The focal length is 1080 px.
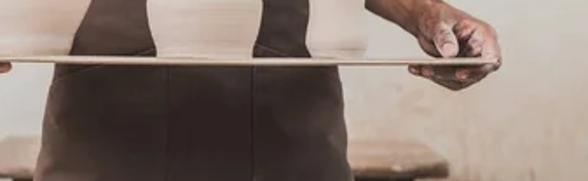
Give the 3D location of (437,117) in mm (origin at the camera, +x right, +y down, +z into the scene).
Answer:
(286, 54, 2161)

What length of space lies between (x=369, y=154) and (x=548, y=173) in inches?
16.6

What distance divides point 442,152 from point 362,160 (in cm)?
24

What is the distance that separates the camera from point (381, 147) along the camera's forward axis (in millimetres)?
2080

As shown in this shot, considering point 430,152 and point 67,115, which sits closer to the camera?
point 67,115

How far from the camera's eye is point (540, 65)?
2.21 m

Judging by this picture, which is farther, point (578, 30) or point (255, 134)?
point (578, 30)

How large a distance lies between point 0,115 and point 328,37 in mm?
884

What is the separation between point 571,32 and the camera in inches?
87.2

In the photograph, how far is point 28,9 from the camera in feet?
3.80

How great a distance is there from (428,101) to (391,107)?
0.28 ft

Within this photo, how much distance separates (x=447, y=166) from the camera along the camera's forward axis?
215cm

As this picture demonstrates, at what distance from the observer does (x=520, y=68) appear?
86.6 inches

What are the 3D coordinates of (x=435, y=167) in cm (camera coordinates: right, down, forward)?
(27, 15, 209)

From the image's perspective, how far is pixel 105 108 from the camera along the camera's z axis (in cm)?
140

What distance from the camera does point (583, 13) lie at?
222 cm

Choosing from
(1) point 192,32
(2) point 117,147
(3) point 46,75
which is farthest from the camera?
(3) point 46,75

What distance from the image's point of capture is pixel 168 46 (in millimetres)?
1193

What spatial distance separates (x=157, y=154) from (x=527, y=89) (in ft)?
3.39

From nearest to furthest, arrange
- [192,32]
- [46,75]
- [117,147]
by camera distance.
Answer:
[192,32] → [117,147] → [46,75]

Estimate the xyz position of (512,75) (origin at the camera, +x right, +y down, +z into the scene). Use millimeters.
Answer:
(442, -30, 2196)

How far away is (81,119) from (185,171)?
0.50ft

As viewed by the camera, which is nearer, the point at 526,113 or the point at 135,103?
the point at 135,103
